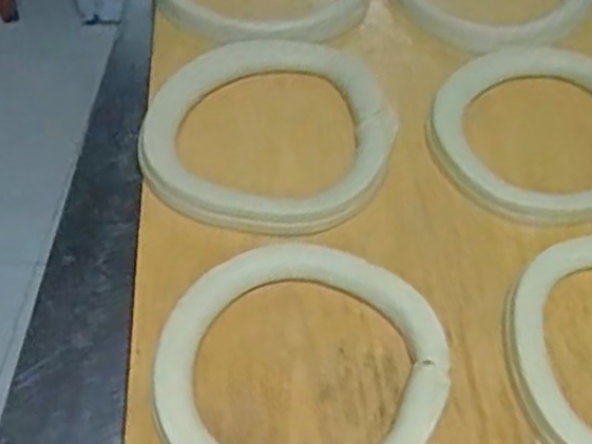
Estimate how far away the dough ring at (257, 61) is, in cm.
56.3
